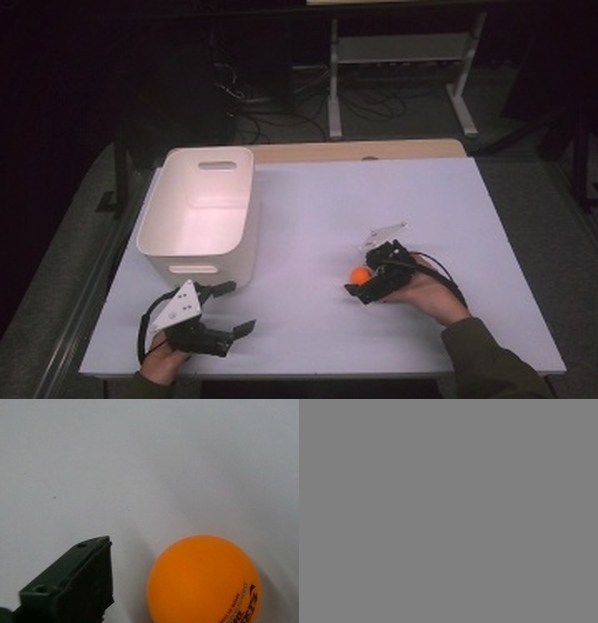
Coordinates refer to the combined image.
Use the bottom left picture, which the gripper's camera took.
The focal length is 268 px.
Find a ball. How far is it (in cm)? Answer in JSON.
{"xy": [204, 592], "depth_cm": 7.8}
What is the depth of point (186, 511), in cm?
12.7
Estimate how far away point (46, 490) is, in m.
0.133
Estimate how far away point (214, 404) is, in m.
0.153
